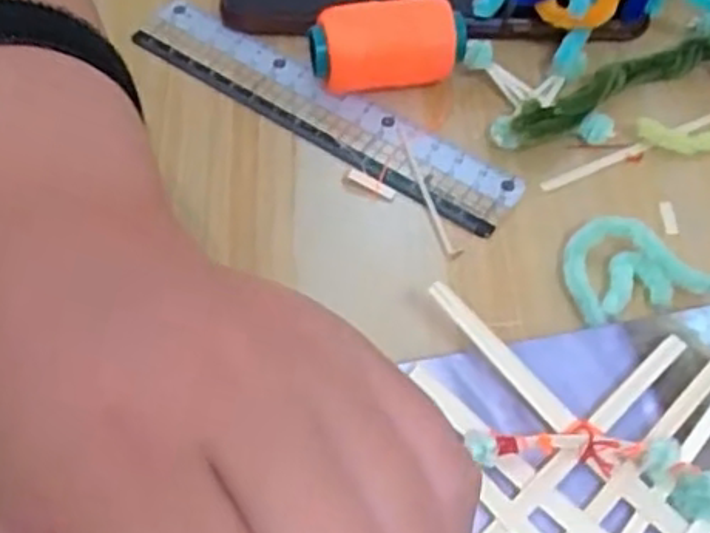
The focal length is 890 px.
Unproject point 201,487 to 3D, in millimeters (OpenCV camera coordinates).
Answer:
(-22, 32, 127)

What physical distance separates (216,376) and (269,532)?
2.5cm

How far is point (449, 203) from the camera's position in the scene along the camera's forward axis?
0.303 metres

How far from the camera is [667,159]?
31.6 centimetres

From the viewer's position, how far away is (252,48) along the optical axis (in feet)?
1.114

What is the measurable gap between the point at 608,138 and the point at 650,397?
0.104 meters

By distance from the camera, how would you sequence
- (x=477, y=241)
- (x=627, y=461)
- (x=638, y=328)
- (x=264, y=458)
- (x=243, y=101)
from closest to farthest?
(x=264, y=458)
(x=627, y=461)
(x=638, y=328)
(x=477, y=241)
(x=243, y=101)

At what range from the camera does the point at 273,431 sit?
13.5cm

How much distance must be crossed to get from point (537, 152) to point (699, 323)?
0.272ft

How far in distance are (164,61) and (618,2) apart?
0.560 ft

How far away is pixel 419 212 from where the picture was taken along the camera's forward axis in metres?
0.300

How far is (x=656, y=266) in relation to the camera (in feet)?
0.919

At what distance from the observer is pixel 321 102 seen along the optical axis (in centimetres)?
32.4

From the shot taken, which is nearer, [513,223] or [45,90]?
[45,90]

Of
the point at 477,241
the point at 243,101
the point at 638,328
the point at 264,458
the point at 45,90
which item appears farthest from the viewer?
the point at 243,101

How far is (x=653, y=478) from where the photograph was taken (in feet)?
0.787

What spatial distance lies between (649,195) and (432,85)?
87 mm

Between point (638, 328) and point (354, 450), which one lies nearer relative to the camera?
point (354, 450)

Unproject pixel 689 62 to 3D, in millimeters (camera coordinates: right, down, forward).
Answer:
(125, -76, 333)

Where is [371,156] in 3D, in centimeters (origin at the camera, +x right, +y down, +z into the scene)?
(0.6, -3.9, 31.2)

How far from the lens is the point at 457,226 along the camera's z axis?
0.974 ft

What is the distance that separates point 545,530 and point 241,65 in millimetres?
197
